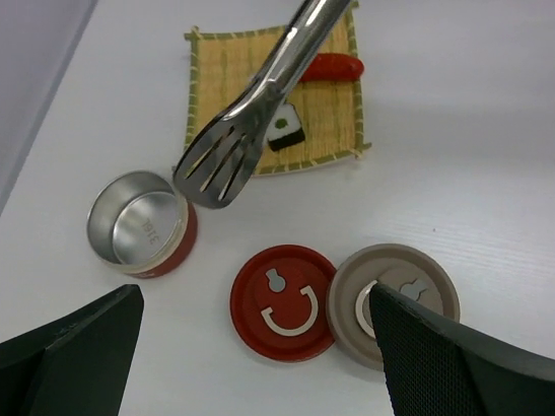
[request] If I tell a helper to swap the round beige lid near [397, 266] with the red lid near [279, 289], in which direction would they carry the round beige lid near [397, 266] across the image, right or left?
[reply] left
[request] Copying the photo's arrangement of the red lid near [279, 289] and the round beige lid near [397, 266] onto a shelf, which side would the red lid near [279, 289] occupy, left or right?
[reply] left
